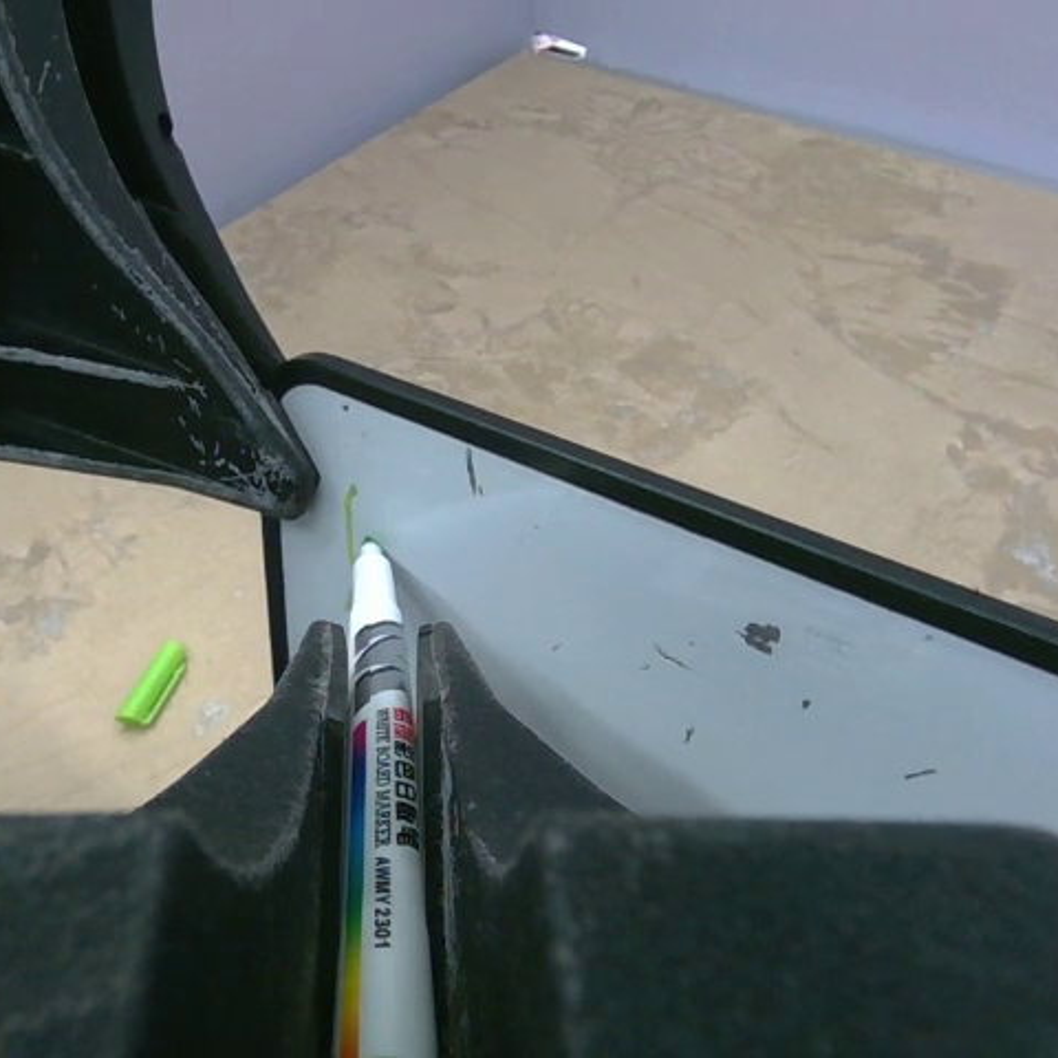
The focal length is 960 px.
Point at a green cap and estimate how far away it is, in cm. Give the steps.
Location: (162, 677)
Endpoints: (132, 724), (182, 643)
Span in pixels = √((182 − 132)² + (724 − 643)²) = 95 px
Actual span ≈ 4.1 cm
Depth = focal length × actual span ÷ span in pixels = 960 × 4.1 ÷ 95 = 41.4 cm
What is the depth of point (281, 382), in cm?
20.1
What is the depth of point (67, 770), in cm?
40.6
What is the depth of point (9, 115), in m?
0.166
